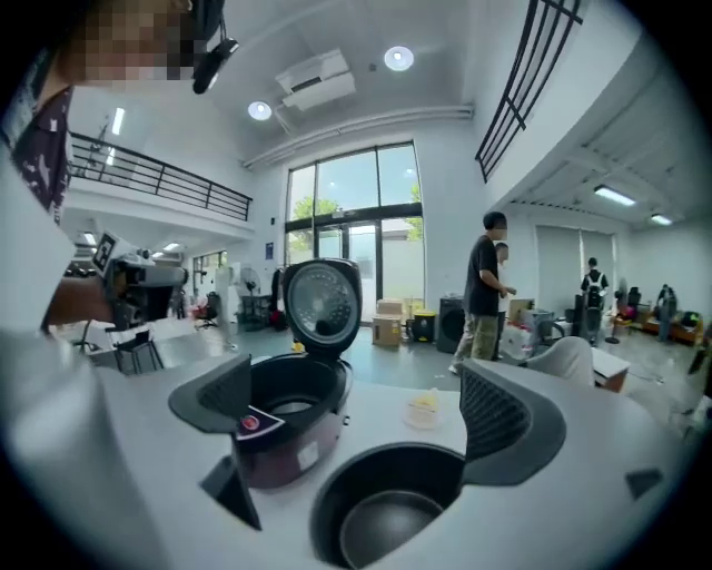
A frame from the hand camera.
Input: Depth difference? the spot at (218, 316) vs. the spot at (369, 190).
Output: 0.78 meters
Input: Which has the lower depth value, the spot at (270, 206) or the spot at (386, 200)?
Output: the spot at (386, 200)
Input: Depth estimate for the spot at (378, 218), please.
Output: 3.58 meters
Input: Is the spot at (423, 279) or the spot at (315, 199) the nearer one?
Output: the spot at (423, 279)
Input: How far off is the spot at (369, 190) from the spot at (378, 218)?
Output: 0.77 meters
